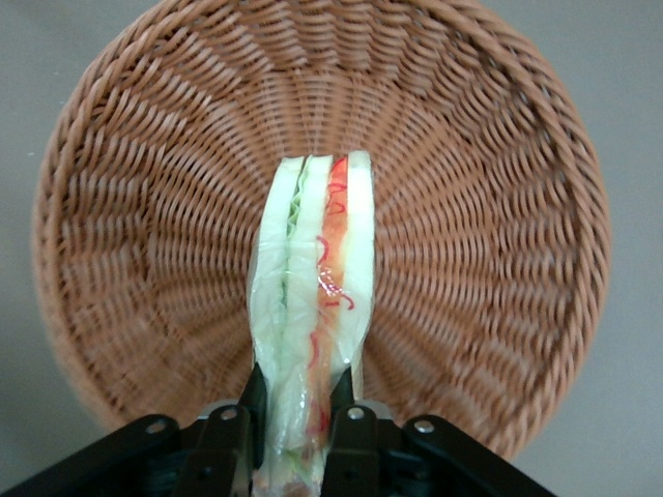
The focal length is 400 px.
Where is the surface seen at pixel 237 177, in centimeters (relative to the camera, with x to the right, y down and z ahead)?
(-5.8, -4.6, 24.1)

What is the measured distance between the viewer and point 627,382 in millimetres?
265

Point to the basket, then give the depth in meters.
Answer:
(497,207), 0.240 meters

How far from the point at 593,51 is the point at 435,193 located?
128 mm

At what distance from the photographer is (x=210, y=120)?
0.777 feet

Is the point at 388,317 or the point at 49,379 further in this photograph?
the point at 49,379

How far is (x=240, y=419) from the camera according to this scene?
115 mm

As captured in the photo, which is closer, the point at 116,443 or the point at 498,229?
the point at 116,443

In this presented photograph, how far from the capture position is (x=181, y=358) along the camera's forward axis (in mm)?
253

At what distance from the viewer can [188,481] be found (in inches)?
3.30

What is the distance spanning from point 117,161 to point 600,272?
261mm

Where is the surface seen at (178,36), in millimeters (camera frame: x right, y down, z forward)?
(-77, -107, 197)

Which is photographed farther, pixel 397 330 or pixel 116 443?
pixel 397 330

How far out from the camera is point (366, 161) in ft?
0.586

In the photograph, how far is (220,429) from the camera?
0.110 meters

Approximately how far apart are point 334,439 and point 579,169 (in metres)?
0.174

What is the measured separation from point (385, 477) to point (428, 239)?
15.6 cm

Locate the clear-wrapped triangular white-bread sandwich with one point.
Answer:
(314,310)

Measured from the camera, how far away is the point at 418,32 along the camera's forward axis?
20.0 cm
